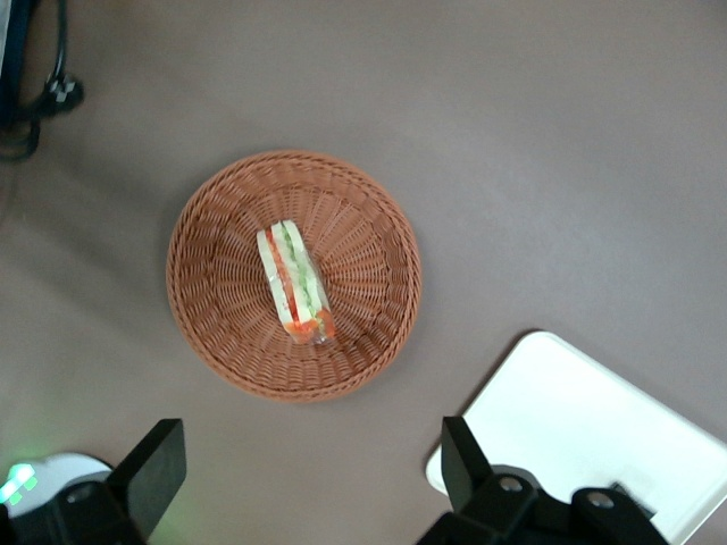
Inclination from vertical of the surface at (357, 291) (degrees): 85
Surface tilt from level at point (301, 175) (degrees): 58
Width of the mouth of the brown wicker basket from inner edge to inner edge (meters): 0.27
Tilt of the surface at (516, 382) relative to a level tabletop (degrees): 1
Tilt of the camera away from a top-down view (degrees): 11
